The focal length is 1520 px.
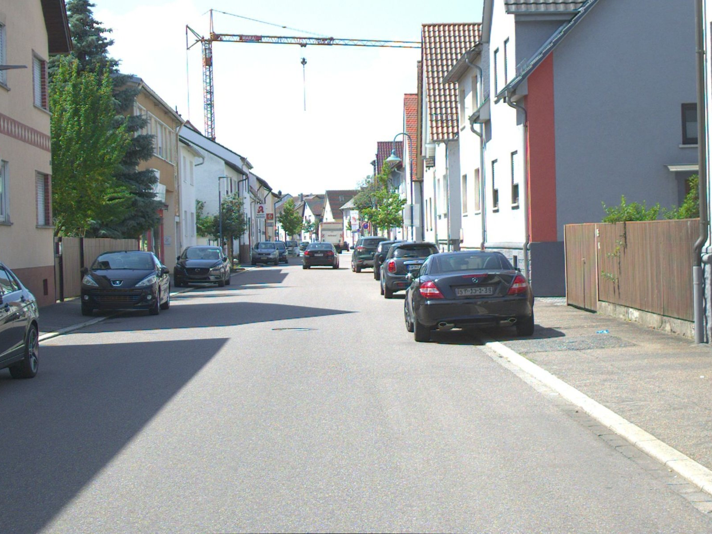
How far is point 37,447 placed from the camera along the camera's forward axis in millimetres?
11532

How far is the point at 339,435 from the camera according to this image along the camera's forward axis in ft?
39.7

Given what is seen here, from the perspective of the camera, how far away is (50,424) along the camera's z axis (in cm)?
1312

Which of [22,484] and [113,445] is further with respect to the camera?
[113,445]

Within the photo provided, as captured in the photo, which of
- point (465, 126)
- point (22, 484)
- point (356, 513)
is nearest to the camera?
point (356, 513)

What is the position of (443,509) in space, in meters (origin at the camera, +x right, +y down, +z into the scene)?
(0.50, 1.38, 8.74)

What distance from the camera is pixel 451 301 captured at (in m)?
22.0

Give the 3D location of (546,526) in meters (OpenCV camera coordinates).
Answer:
(1.02, 1.38, 8.19)

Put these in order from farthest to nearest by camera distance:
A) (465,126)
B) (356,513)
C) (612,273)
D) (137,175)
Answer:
(465,126) > (137,175) > (612,273) > (356,513)

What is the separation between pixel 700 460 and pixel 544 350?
938 cm

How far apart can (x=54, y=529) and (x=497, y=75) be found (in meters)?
36.9

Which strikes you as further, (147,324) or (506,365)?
(147,324)

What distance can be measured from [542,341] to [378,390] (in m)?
6.45

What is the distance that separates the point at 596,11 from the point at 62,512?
28.1 meters

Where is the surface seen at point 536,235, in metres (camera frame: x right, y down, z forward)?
(4.34, -0.76, 36.67)

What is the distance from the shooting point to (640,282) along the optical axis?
24791 mm

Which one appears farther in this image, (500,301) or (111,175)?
(111,175)

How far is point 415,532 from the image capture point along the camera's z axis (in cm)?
808

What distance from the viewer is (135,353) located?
2123cm

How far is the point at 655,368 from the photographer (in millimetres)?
16849

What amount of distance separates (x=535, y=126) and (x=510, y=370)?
62.2 feet

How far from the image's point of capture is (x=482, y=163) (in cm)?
4916

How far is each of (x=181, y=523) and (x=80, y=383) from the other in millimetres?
8991
